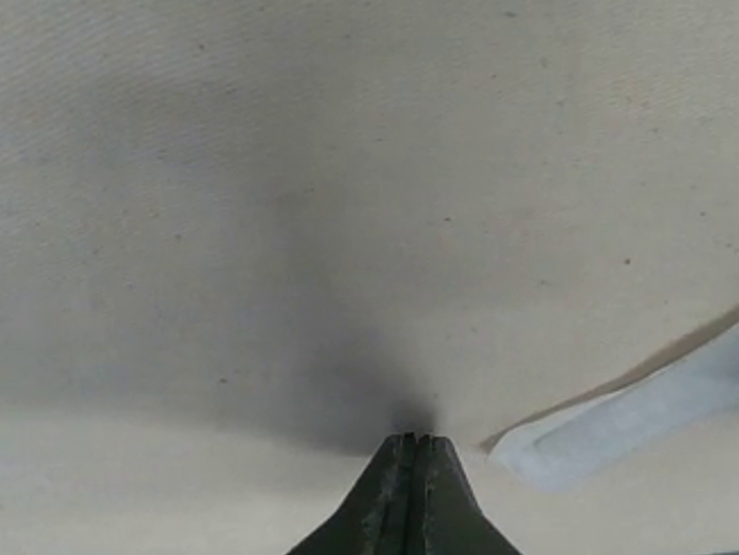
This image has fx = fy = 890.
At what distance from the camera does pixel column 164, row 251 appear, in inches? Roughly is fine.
The camera is 4 in from pixel column 164, row 251.
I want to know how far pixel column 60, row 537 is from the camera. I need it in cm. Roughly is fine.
About 17 cm.
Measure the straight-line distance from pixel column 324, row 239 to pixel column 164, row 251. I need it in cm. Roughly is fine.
Best guess: 2 cm.
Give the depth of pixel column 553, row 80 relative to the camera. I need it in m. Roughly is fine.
Pixel column 553, row 80 sits about 0.09 m away.
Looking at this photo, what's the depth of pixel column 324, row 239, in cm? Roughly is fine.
I'd say 11 cm.
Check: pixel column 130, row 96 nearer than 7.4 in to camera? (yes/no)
yes
